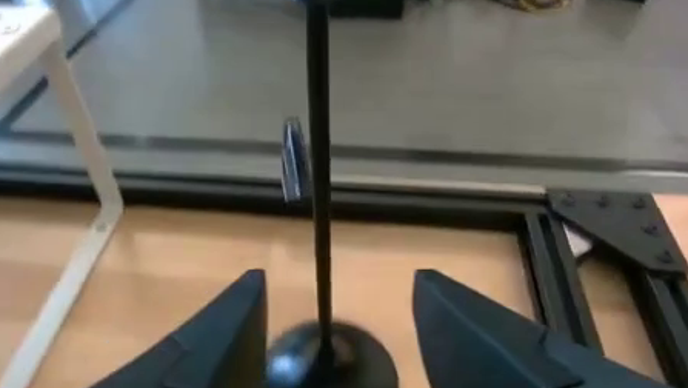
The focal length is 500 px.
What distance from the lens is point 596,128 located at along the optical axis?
1865 millimetres

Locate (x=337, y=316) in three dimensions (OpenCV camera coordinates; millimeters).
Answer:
(-4, 69, 279)

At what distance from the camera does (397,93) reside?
6.633ft

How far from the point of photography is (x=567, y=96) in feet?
6.635

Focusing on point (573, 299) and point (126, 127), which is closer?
point (573, 299)

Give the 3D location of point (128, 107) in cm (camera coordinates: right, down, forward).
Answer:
(-85.6, -34.5, 193.1)

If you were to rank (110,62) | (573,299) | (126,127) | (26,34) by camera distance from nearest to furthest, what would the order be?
(26,34)
(573,299)
(126,127)
(110,62)

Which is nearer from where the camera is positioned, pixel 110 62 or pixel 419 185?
pixel 419 185

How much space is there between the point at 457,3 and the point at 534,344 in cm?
280.1

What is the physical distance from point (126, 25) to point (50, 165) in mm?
2441

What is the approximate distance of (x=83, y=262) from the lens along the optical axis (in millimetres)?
296

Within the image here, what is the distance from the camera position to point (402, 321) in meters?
0.280

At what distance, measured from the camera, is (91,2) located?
2671 millimetres

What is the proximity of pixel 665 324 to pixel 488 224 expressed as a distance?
107 millimetres

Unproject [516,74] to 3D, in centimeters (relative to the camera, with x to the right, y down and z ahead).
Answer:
(70.5, -49.0, 213.5)

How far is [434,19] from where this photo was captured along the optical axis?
250.3 centimetres

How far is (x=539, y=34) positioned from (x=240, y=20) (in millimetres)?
1420

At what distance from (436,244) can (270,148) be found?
1.481m

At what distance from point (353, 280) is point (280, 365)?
0.075m

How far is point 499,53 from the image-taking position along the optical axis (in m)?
2.264

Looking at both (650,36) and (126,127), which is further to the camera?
(650,36)

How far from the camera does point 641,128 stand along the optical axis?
1.875 m

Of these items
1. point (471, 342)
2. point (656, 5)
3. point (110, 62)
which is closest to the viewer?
point (471, 342)
